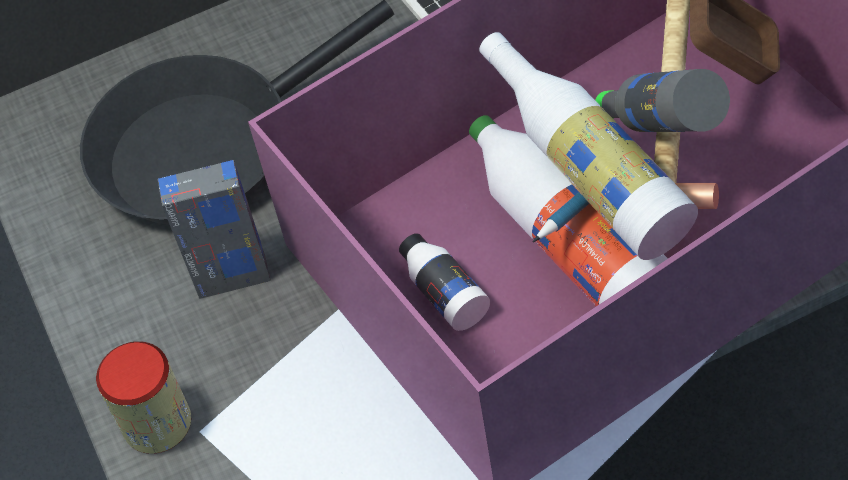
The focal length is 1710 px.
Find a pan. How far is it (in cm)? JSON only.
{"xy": [190, 120], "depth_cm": 202.2}
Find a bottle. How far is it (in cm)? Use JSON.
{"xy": [444, 283], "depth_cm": 179.1}
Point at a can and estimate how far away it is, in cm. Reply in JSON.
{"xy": [144, 397], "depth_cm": 168.5}
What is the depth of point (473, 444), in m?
1.648
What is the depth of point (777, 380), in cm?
276.8
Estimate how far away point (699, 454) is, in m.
2.708
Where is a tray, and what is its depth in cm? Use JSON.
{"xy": [736, 37], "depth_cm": 181.8}
